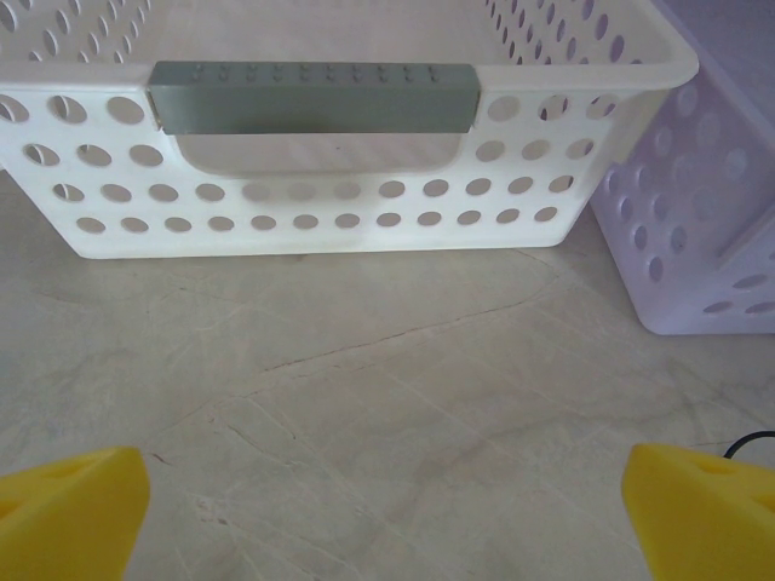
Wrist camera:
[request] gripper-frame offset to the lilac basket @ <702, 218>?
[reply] right 9 centimetres, then up 3 centimetres, then forward 6 centimetres
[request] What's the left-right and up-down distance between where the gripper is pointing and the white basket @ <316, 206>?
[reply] left 2 centimetres, then up 3 centimetres
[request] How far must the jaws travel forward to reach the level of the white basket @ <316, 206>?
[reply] about 9 centimetres
